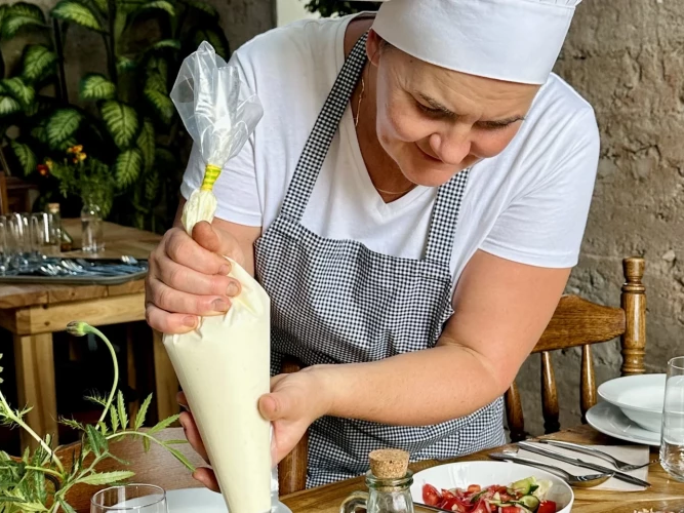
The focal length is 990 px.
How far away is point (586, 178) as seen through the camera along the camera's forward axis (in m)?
1.56

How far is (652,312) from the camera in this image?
8.91ft

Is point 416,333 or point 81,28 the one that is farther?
point 81,28

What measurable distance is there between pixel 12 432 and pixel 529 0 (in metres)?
2.36

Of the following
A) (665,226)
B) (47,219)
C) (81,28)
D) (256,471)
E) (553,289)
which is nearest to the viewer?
(256,471)

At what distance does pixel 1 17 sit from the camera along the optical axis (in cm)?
541

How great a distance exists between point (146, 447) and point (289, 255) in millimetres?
646

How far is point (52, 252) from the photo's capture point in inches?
142

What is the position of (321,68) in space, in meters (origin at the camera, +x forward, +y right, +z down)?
(1.62, -0.03, -0.31)

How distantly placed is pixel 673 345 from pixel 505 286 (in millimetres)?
1366

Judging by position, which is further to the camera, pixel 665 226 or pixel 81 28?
pixel 81 28

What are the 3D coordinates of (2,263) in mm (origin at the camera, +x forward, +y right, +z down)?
(3193, -1094, 21)

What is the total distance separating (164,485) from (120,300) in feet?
5.42

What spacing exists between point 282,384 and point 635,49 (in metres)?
1.97

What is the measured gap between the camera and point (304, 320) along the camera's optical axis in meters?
1.62

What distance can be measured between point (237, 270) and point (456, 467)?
0.51 metres

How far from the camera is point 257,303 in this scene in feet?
3.13

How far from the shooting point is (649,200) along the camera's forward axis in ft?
8.85

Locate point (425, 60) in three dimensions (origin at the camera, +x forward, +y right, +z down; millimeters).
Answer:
(1271, 106, -251)

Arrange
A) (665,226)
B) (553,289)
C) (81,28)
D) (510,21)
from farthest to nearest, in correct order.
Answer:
(81,28), (665,226), (553,289), (510,21)

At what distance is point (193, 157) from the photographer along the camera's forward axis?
143 cm

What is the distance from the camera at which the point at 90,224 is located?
11.9ft
